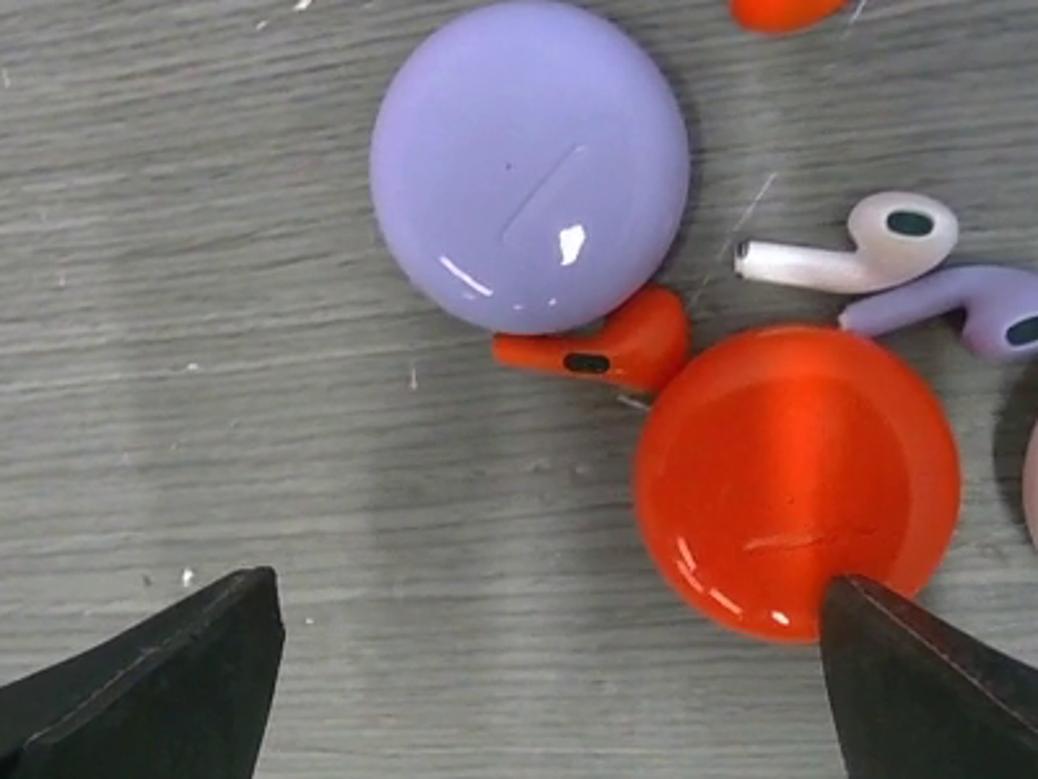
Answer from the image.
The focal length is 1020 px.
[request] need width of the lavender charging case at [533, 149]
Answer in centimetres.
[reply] 4.8 cm.
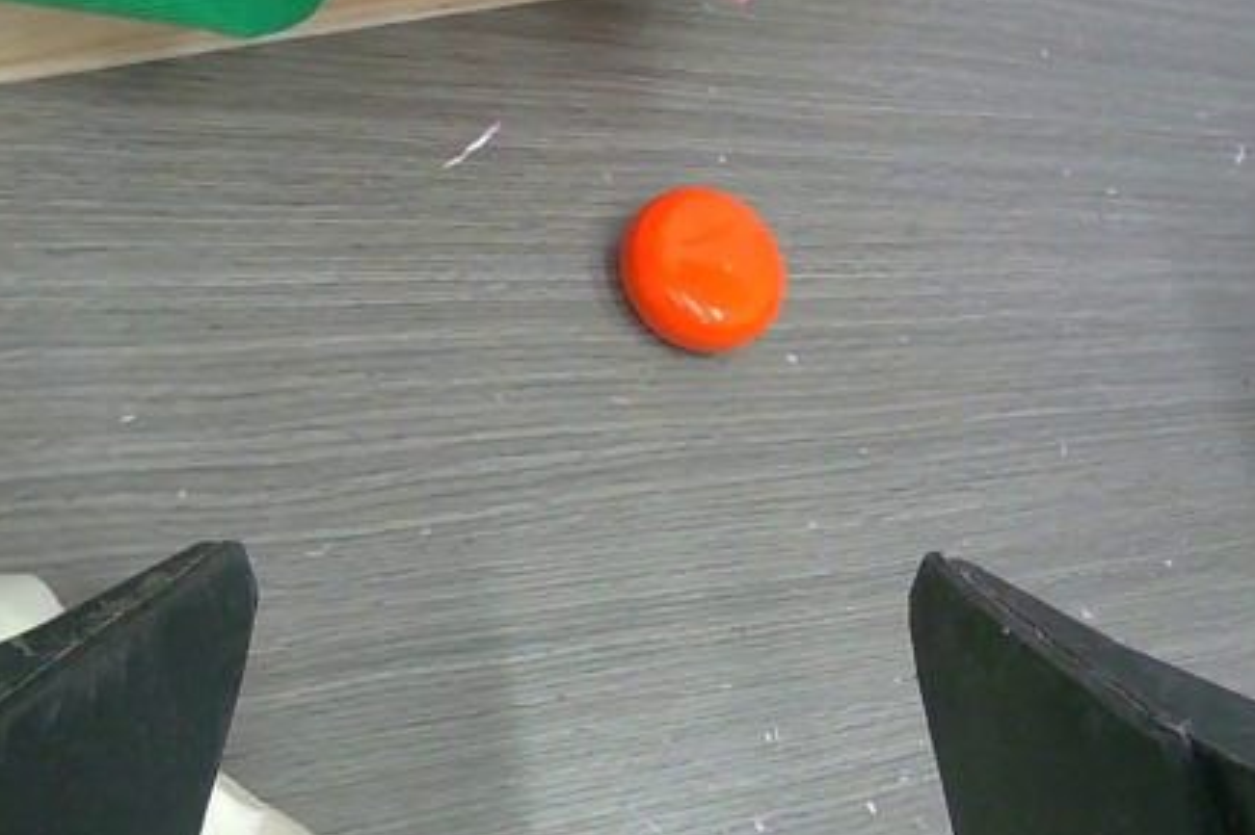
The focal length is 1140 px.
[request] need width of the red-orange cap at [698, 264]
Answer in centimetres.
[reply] 4.8 cm.
